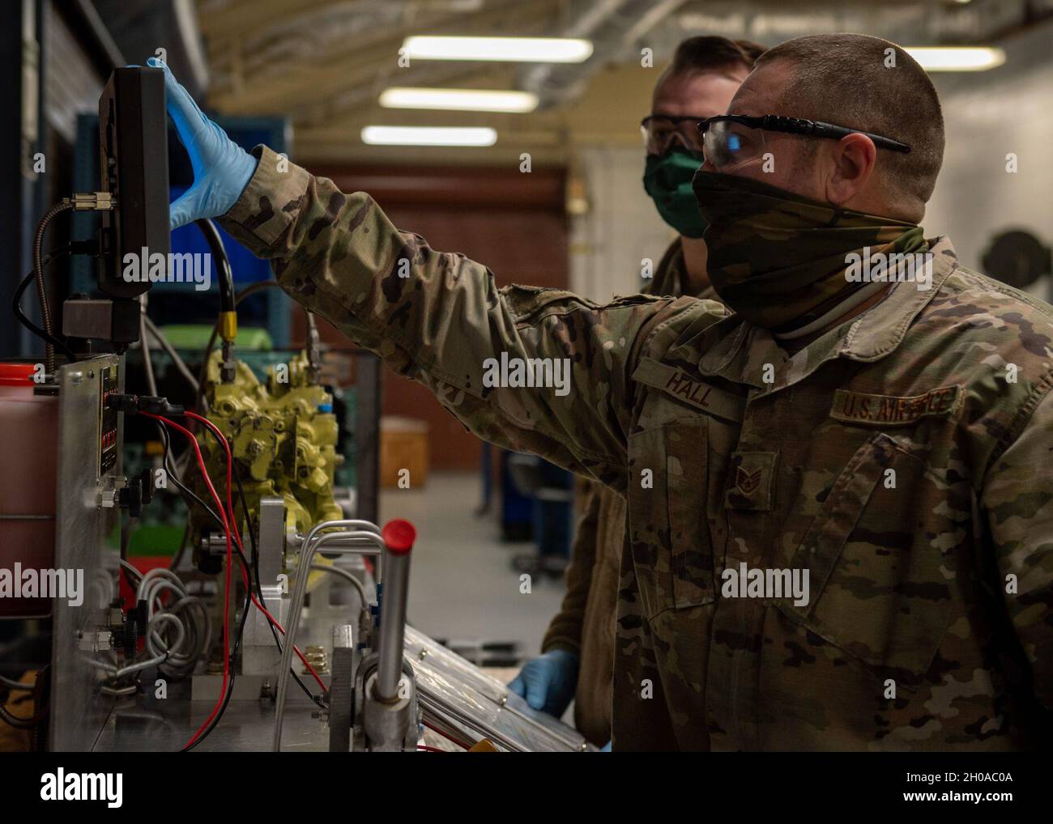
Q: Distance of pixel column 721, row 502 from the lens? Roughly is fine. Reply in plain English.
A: 1.5 m from the camera.
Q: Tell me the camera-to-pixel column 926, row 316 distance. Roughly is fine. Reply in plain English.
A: It's roughly 1.4 m from the lens.
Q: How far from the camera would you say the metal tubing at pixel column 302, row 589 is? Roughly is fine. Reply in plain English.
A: The metal tubing at pixel column 302, row 589 sits about 1.4 m away.
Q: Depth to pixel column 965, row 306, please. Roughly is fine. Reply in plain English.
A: Estimated at 1.4 m.
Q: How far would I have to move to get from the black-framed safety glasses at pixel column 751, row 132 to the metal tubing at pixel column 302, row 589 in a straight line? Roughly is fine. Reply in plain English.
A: Estimated: 0.6 m.
